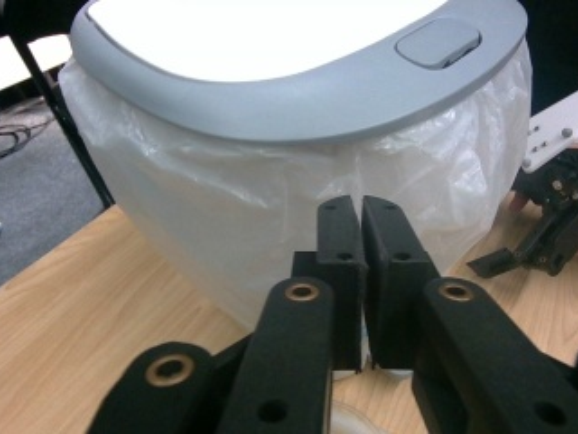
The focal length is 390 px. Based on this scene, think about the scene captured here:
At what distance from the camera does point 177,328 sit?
359mm

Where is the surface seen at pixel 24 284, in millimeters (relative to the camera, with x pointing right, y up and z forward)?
(-266, -68, 415)

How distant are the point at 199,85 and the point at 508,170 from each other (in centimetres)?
13.8

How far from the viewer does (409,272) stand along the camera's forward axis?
0.251 feet

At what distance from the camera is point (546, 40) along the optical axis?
103.1cm

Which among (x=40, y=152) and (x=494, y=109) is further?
(x=40, y=152)

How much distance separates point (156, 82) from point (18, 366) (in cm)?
33.0

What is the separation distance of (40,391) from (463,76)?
384mm

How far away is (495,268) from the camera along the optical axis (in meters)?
0.335

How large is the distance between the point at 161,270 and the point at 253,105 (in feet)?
1.024

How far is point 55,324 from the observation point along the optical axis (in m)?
0.378

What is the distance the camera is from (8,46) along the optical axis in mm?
1482

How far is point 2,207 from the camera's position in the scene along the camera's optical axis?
4.716 feet

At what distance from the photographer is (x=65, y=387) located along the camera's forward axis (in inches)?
13.19

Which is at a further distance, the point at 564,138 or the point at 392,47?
the point at 564,138

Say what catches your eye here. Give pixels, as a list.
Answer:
- clear plastic liner (210, 217)

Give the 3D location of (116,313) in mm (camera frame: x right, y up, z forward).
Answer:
(-160, -90, 378)
